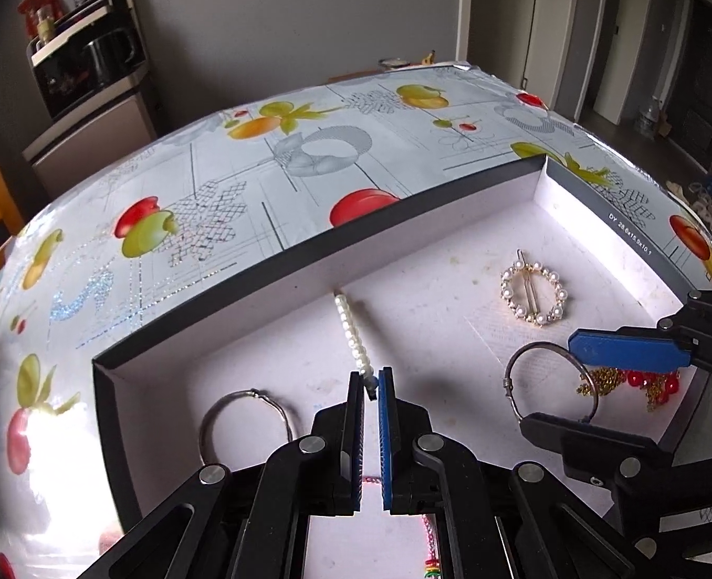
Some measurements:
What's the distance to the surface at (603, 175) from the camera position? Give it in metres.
0.237m or so.
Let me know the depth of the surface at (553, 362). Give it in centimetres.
Roughly 13.7cm from the viewpoint.
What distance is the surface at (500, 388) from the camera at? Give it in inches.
Around 5.2in.
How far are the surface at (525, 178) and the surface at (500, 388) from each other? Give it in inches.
Just about 5.6in.
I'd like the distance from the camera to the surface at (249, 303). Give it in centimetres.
Approximately 14.7cm.
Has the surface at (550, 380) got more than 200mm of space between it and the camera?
no
